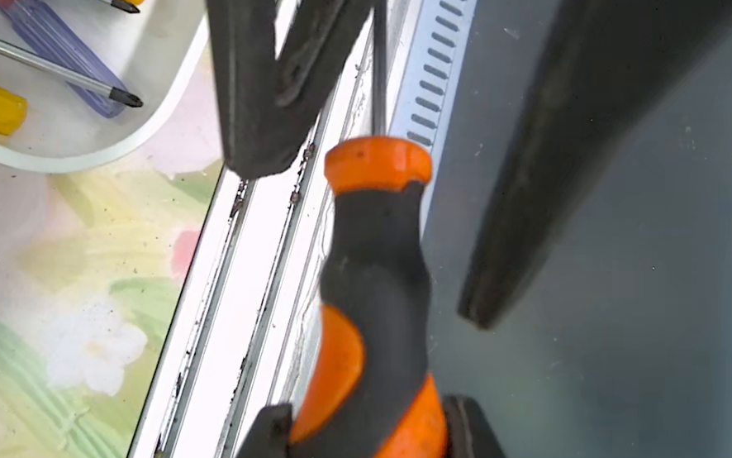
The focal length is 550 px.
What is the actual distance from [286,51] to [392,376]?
0.06 m

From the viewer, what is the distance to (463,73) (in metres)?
0.36

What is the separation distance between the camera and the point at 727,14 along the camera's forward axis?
4.5 cm

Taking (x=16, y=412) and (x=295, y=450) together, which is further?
(x=16, y=412)

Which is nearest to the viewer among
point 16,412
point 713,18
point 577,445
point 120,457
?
point 713,18

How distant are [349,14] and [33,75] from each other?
23.3 centimetres

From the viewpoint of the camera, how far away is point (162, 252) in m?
0.30

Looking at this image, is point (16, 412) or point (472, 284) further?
point (16, 412)

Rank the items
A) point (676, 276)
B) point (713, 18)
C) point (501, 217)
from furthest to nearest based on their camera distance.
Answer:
point (676, 276) → point (501, 217) → point (713, 18)

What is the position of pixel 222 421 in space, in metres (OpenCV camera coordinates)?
(-0.075, 0.091, 0.314)

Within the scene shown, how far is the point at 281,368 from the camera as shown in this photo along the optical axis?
1.067ft

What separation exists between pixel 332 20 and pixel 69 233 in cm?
22.9

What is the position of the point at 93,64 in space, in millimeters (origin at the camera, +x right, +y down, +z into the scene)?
(-131, -75, 258)

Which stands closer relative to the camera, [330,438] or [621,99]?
[621,99]

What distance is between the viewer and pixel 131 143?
8.87 inches

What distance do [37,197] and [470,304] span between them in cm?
26.0

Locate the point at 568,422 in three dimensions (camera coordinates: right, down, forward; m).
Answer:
(0.138, 0.118, 0.408)

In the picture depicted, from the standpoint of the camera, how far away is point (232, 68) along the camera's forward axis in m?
0.08

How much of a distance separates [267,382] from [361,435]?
0.25 metres

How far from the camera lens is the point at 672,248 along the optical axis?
445 millimetres

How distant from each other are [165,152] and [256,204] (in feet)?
0.18

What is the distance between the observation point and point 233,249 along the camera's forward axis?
312 millimetres

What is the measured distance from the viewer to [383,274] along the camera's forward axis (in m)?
0.09
